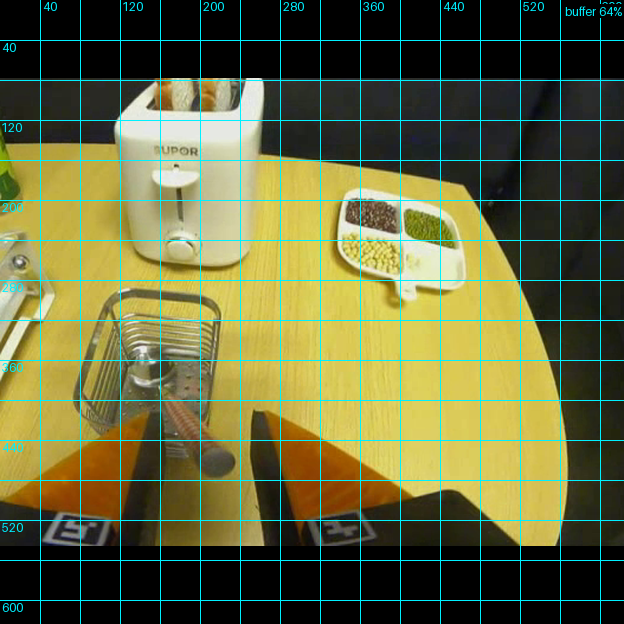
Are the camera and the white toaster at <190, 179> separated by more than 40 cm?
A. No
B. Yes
A
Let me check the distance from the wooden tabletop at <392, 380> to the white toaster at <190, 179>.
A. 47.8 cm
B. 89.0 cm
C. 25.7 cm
C
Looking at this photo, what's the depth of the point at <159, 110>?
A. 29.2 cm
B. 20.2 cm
A
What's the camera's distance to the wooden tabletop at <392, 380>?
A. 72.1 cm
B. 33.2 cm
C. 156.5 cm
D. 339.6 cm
B
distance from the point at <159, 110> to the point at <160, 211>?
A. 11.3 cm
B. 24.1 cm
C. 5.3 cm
A
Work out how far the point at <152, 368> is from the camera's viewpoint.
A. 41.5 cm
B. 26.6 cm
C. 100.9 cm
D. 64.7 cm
B
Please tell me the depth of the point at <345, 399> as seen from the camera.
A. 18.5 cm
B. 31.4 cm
B
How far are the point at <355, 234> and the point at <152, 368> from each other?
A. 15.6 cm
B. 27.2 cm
B
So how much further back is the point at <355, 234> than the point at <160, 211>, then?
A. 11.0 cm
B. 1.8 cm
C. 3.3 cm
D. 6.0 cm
A
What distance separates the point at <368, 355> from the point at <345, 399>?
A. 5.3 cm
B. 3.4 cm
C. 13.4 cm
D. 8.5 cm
A
